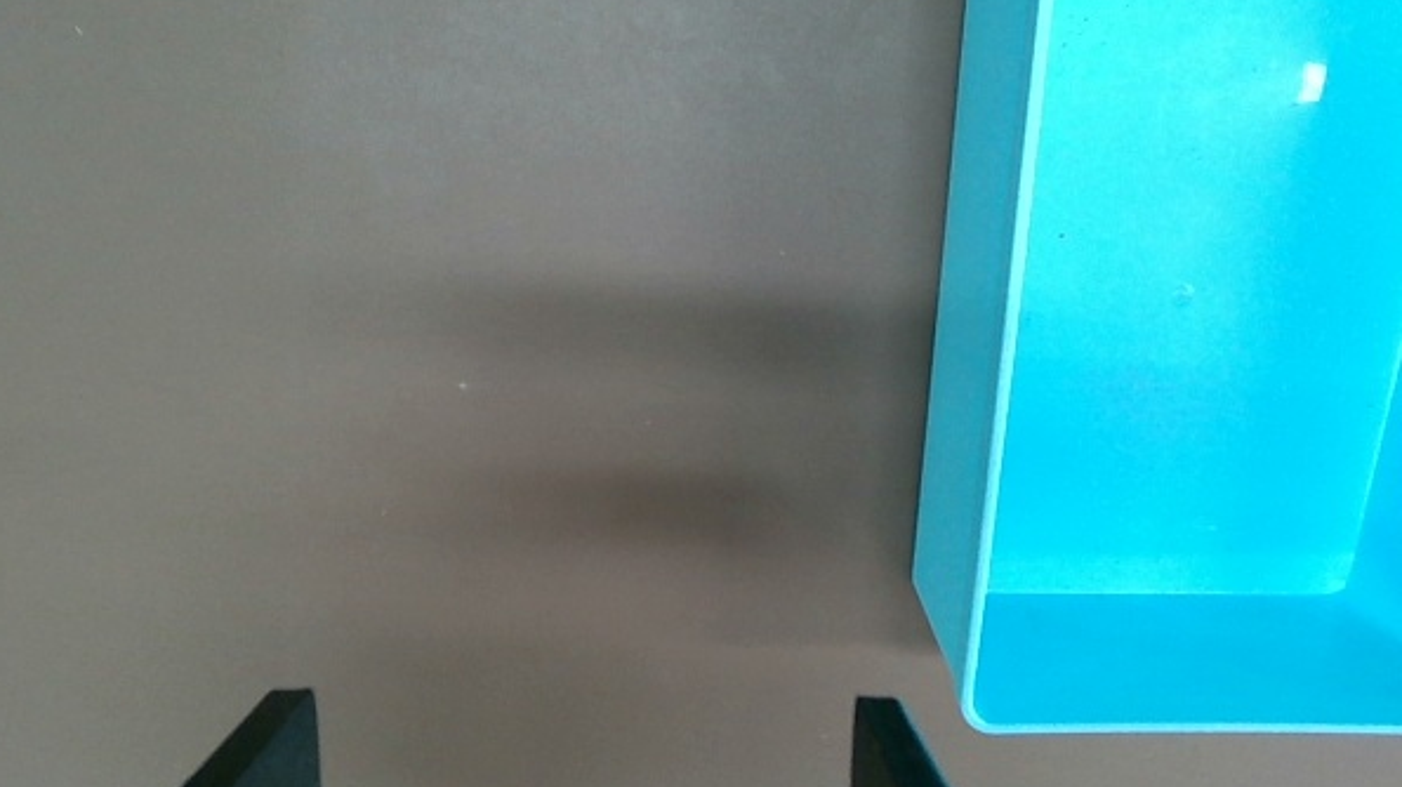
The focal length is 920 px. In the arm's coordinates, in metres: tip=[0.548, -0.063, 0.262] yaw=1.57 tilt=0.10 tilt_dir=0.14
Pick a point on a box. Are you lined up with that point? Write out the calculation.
Box: pixel (1158, 538)
Spot straight below the gripper: (616, 396)
Error right in the image ~ 0.264 m
Error up in the image ~ -0.074 m
Image right, in the arm's axes = (cos(yaw), sin(yaw)) = (cos(1.57), sin(1.57)) = (0.001, 1.000)
Image up, in the arm's axes = (-sin(yaw), cos(yaw)) = (-1.000, 0.001)
Move = error right * image right + error up * image up = 0.264 * (0.001, 1.000) + (-0.074) * (-1.000, 0.001) = (0.074, 0.264) m
New position = tip + move = (0.548, -0.063) + (0.074, 0.264) = (0.622, 0.201) m
Distance to move = sqrt(0.074**2 + 0.264**2) = 0.274 m
Lined up (within 0.02 m)? 0.274 >= 0.02, so no
